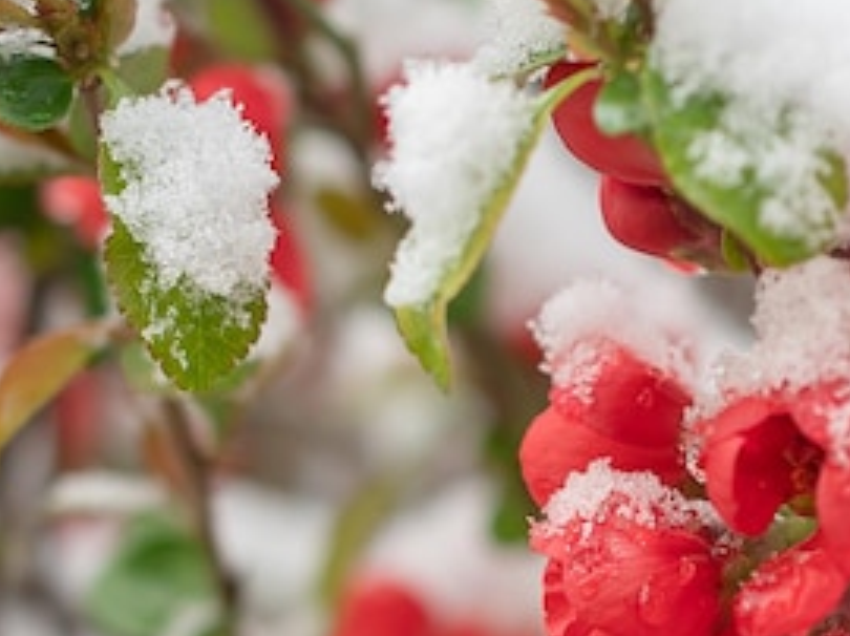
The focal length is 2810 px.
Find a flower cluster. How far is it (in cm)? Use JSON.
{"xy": [807, 577], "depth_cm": 32.5}
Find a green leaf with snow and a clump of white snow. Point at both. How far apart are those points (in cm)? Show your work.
Green leaf with snow: pixel (429, 218), depth ≈ 33.1 cm
Clump of white snow: pixel (445, 165), depth ≈ 33.2 cm
Gap across the image ≈ 0.7 cm
Depth gap = 33.2 - 33.1 = 0.1 cm
Straight-line distance = √(gap across the image² + depth gap²) = √(0.7² + 0.1²) = 0.7 cm
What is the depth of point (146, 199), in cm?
35.8
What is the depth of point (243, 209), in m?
0.36
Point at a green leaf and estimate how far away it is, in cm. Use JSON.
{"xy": [470, 253], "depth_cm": 32.5}
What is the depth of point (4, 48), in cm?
37.0
